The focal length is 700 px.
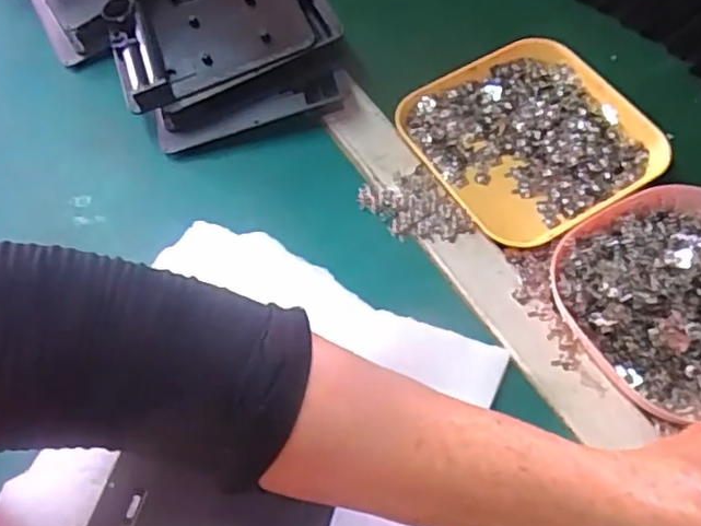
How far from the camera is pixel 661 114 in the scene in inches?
19.22

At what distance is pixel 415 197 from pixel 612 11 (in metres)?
0.247

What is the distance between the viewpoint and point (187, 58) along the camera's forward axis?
0.477 m

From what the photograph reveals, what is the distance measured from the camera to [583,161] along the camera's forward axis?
0.466 m

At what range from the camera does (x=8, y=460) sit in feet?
1.154

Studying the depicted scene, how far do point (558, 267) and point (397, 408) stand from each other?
19.4 centimetres

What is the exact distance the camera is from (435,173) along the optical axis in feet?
1.500

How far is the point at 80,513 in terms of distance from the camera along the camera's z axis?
35.2 centimetres

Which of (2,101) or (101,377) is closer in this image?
(101,377)

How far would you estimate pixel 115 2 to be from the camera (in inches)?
19.36

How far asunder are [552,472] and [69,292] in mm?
183

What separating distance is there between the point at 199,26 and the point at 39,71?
130 mm

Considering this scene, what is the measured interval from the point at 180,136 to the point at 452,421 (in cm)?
30.1

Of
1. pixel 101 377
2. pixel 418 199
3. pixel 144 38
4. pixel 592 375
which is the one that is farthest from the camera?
pixel 144 38

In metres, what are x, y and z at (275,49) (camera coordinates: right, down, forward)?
(-0.051, -0.143, 0.468)

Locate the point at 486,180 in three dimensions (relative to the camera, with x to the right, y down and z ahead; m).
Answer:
(0.091, -0.055, 0.467)

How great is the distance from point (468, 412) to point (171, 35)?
0.356 m

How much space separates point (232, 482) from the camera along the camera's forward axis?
266 mm

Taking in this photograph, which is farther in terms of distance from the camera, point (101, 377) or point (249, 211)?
point (249, 211)

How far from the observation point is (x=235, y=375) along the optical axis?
0.246 m

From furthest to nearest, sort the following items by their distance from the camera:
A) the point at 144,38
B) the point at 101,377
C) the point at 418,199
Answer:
the point at 144,38 > the point at 418,199 > the point at 101,377

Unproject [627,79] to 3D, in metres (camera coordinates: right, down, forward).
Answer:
(0.202, -0.134, 0.508)

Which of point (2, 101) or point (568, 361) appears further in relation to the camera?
point (2, 101)
